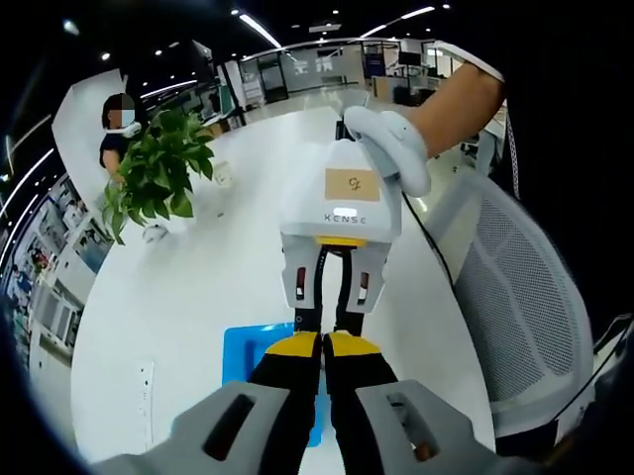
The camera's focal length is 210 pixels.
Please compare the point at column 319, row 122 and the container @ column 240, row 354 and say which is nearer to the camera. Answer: The container @ column 240, row 354
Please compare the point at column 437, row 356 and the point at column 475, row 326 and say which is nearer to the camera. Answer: The point at column 437, row 356
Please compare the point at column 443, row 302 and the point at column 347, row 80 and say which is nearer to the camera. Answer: The point at column 443, row 302
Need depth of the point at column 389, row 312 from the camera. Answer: 295 millimetres
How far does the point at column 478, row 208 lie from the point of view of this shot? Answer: 283 millimetres
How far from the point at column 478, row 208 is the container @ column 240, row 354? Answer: 452 millimetres
